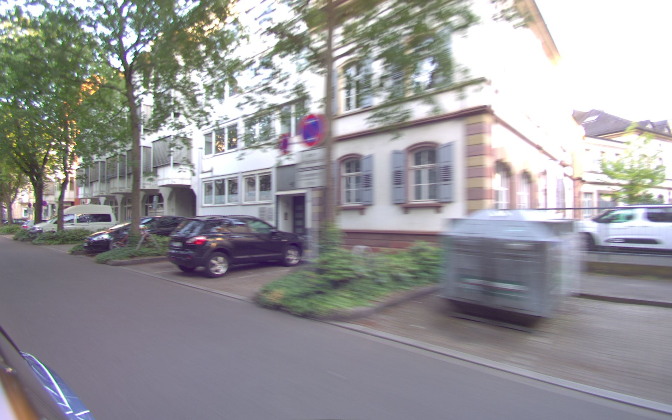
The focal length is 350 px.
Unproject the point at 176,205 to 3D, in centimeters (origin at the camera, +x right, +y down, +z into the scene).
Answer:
(-1065, -21, 2409)

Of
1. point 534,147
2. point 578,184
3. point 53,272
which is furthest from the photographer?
point 578,184

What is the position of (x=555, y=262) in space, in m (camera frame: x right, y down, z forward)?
(2.85, 0.66, 4.42)

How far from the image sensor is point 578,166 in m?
26.9

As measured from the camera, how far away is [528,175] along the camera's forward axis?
14.8 meters

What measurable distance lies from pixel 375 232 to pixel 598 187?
92.0 feet

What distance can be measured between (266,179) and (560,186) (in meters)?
16.5

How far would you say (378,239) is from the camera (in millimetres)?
12486

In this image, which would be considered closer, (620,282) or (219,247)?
(620,282)

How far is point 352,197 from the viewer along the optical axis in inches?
563

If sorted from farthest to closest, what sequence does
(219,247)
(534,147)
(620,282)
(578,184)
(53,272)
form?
(578,184) → (534,147) → (53,272) → (219,247) → (620,282)

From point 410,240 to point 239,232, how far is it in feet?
18.3

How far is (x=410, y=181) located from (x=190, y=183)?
50.3ft

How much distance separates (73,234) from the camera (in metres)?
20.9

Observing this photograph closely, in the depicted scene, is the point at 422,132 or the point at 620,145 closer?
the point at 422,132

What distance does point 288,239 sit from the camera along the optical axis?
1091cm

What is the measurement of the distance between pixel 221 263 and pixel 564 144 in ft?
66.7

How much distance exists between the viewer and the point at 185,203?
24.6m

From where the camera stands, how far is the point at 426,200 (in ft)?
37.6

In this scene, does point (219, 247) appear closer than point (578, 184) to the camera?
Yes

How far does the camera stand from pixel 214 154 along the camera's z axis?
66.5 feet

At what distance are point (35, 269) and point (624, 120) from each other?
45063 millimetres

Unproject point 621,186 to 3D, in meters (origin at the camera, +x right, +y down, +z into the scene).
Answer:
(22.49, -1.68, 27.03)
